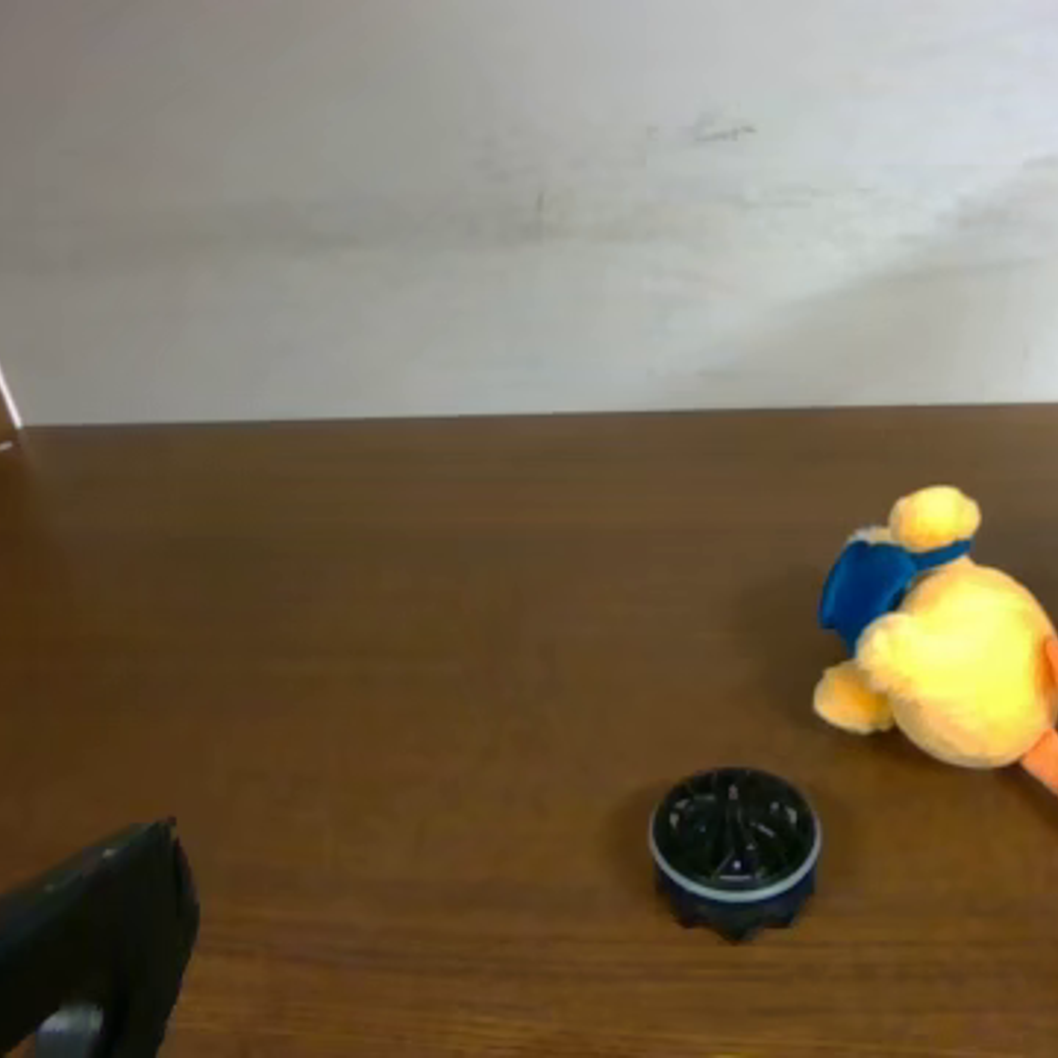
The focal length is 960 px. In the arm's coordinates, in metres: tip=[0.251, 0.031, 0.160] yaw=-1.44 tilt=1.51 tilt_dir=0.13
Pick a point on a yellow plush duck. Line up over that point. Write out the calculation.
Yellow plush duck: pixel (962, 671)
Spot straight below the gripper: below the picture
Error right in the picture ≈ 0.093 m
Error up in the picture ≈ 0.177 m
Picture right, in the arm's axes = (cos(yaw), sin(yaw)) = (cos(-1.44), sin(-1.44)) = (0.130, -0.991)
Picture up, in the arm's axes = (-sin(yaw), cos(yaw)) = (0.991, 0.130)
Move = error right * picture right + error up * picture up = 0.093 * (0.130, -0.991) + 0.177 * (0.991, 0.130) = (0.187, -0.069) m
New position = tip + move = (0.251, 0.031) + (0.187, -0.069) = (0.438, -0.038) m
Length of the move = sqrt(0.187^2 + (-0.069)^2) = 0.199 m
Lined up already (within 0.02 m)? 0.199 >= 0.02, so no
